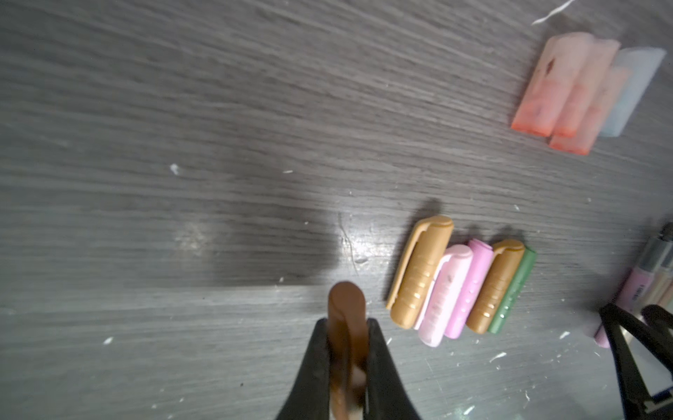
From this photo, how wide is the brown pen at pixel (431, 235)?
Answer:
It measures about 0.018 meters.
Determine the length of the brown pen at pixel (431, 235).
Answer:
Roughly 0.059 meters.
